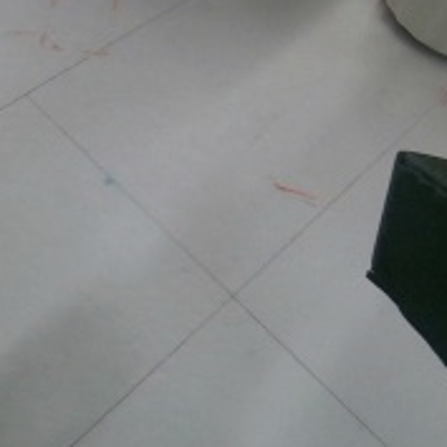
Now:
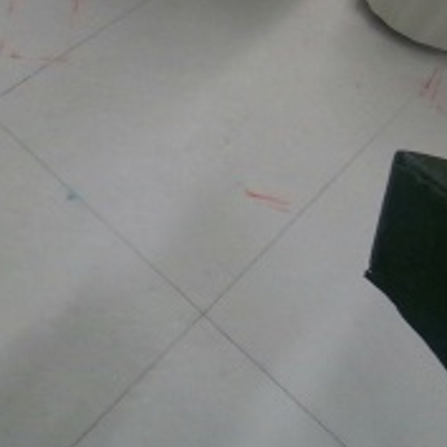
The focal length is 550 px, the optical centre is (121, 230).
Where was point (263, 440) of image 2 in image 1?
[288, 417]
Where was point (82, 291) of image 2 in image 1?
[117, 269]
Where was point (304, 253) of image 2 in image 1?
[329, 245]
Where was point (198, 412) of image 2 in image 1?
[226, 388]
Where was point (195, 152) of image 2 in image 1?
[227, 146]
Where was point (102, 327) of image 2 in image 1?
[136, 303]
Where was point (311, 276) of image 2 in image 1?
[336, 266]
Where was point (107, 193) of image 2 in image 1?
[142, 179]
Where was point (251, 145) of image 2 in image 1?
[280, 141]
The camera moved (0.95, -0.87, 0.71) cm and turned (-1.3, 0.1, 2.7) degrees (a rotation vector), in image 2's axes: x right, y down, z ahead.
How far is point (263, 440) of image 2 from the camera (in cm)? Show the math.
Same point in image 1: (288, 417)
Lens distortion: small
Without the rotation = (288, 417) rotated by (1.3, -0.1, -2.7) degrees = (294, 395)
Parallax in y = 395 - 440 = -45 px
Pixels from centre = 395 - 230 = 165 px
Depth = (focal length * move down - pixels from centre * move ahead) / parallax = (550 * (-0.87) - 165 * 0.71) / (-45) = (-478.5 - 117.15) / (-45) = -595.65 / (-45) = 13.2 cm
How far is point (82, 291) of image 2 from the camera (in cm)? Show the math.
Same point in image 1: (117, 269)
Lens distortion: small
Without the rotation = (117, 269) rotated by (1.3, -0.1, -2.7) degrees = (118, 257)
Parallax in x = 118 - 82 = 36 px
Pixels from centre = 118 - 121 = -3 px
Depth = (focal length * move right - pixels from centre * move ahead) / parallax = (550 * 0.95 - (-3) * 0.71) / 36 = (522.5 - (-2.13)) / 36 = 524.63 / 36 = 14.6 cm
